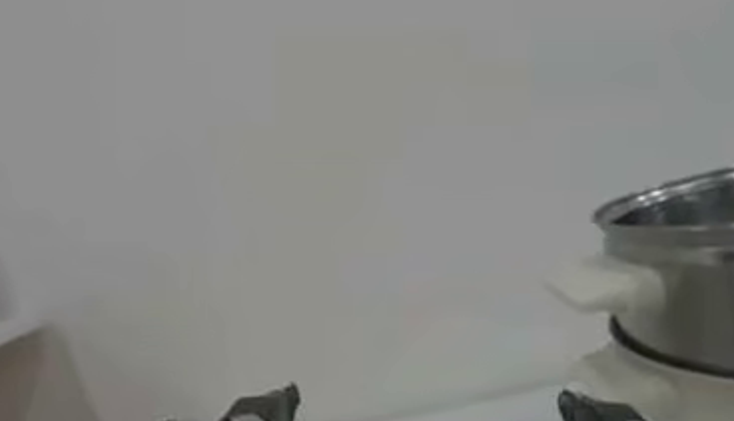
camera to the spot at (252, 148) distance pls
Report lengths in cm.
72.3

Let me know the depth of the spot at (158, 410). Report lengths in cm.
74.5

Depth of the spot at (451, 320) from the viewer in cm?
71.1

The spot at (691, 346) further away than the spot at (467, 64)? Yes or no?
no

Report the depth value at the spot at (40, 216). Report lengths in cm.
74.7

